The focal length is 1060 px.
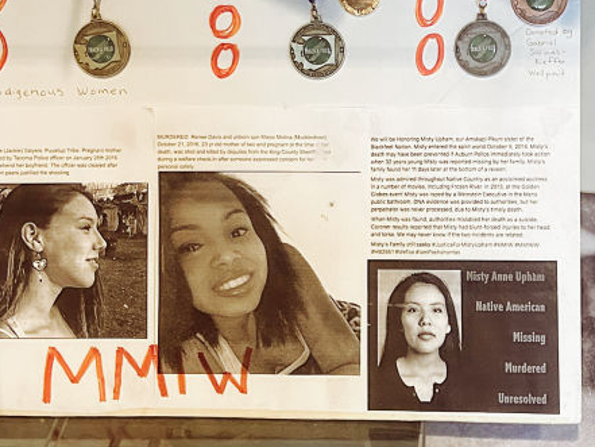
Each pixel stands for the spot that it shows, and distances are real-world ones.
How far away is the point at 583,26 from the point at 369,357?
1.14 feet

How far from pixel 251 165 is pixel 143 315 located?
16 centimetres

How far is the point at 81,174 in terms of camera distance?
0.92 meters

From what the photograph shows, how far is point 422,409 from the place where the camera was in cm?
94

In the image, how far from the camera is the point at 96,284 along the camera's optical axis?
37.0 inches

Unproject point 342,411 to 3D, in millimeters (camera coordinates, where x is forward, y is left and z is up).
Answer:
(946, -40, -167)

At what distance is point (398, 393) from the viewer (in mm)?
934

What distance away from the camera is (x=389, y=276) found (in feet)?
3.01

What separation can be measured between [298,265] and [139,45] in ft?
0.76

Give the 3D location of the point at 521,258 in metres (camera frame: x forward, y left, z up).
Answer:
(0.90, -0.19, -0.03)

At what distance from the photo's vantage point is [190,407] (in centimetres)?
96

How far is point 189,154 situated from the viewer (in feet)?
2.99

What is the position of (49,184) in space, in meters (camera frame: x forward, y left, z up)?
(0.92, 0.21, 0.03)

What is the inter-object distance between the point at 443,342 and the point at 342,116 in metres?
0.22

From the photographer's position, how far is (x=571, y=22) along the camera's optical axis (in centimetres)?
88

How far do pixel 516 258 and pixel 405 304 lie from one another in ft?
0.34

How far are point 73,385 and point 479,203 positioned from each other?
0.39 metres

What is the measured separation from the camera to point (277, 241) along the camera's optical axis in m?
0.92
